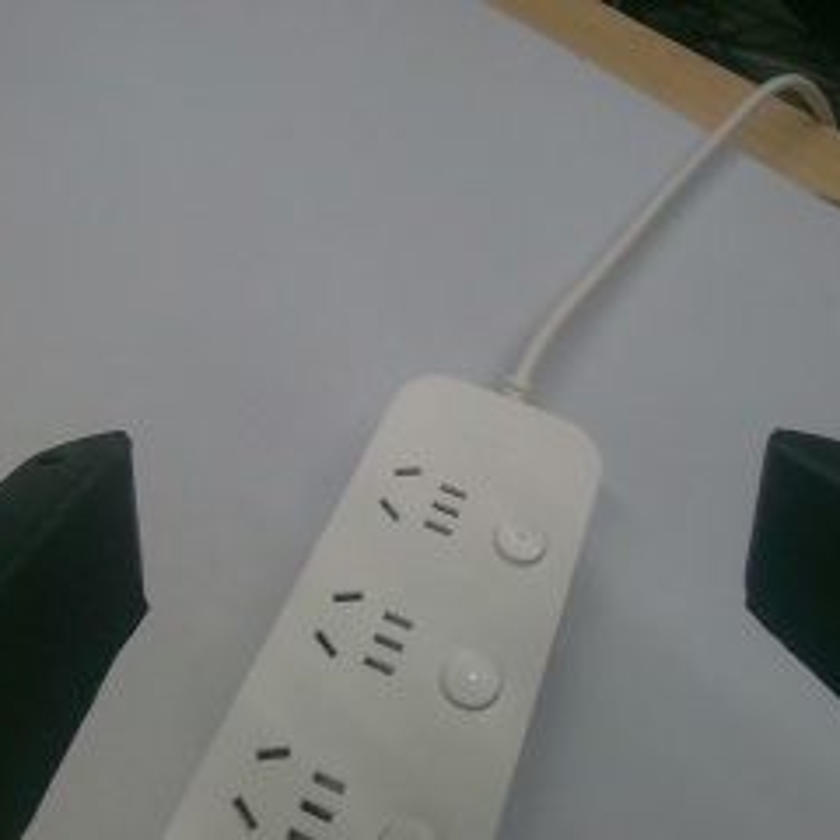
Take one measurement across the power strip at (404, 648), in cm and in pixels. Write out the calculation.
Real size ≈ 6.5 cm
Edge pixels: (295, 592), (531, 714)
Apparent size = √((531 − 295)² + (714 − 592)²) = 266 px
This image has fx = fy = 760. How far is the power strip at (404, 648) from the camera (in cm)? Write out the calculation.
Depth = focal length × real size / apparent size = 760 × 6.5 / 266 = 18.6 cm
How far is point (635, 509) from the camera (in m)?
0.26
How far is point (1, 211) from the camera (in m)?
0.31
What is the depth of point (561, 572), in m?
0.21
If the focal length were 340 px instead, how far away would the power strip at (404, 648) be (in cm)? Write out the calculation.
Depth = focal length × real size / apparent size = 340 × 6.5 / 266 = 8.3 cm
